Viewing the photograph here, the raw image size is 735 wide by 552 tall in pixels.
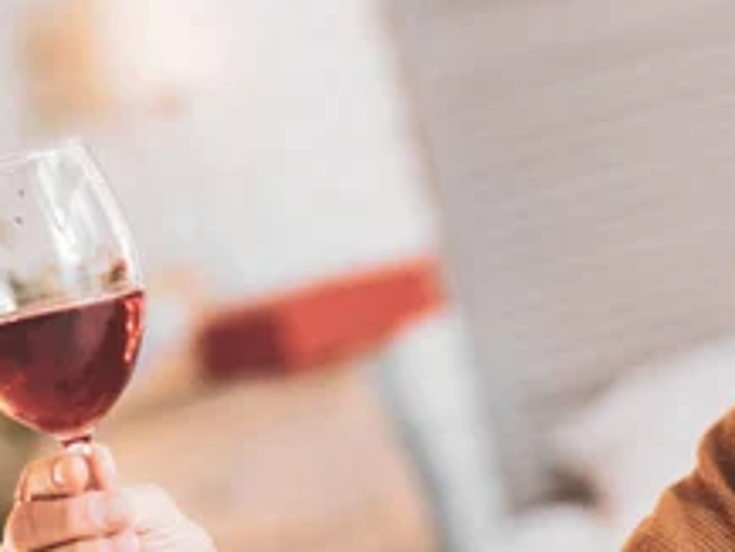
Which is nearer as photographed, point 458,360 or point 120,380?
point 120,380

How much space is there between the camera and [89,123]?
14.0 ft

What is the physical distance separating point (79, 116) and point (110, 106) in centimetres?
8

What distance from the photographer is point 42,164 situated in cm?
104

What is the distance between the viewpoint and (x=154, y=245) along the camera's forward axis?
4.26 meters

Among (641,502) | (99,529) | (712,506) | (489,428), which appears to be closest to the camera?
(99,529)

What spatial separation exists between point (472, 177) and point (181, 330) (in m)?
0.71

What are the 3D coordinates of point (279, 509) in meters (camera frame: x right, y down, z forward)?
(-0.15, 0.40, 3.65)

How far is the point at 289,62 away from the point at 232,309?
551 millimetres

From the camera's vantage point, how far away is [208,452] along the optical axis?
12.2 feet

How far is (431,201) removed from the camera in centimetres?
377

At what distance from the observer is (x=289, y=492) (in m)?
3.68

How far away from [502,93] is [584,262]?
1.07 feet

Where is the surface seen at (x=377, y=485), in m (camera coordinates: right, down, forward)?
(0.02, 0.37, 3.72)

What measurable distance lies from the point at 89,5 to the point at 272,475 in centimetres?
97

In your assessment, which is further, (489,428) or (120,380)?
(489,428)

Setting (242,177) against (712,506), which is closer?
(712,506)

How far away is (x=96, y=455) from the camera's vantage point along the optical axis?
104cm

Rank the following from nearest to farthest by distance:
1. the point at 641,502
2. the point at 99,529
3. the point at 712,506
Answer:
1. the point at 99,529
2. the point at 712,506
3. the point at 641,502

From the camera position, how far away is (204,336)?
3.85 m

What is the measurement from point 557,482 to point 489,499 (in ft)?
1.25

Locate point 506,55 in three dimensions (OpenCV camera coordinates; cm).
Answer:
(24, -38, 367)

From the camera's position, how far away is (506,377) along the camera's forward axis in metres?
3.75
